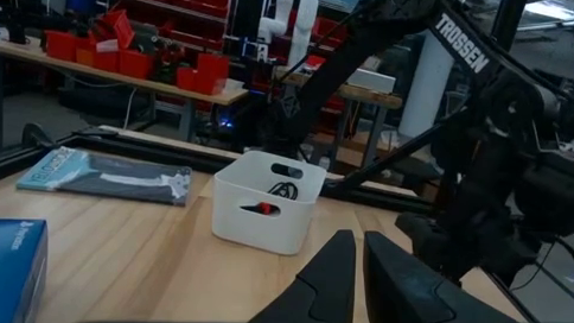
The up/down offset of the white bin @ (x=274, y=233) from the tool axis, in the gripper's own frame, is 18cm down.
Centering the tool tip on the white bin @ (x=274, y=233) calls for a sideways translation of 8cm to the left.
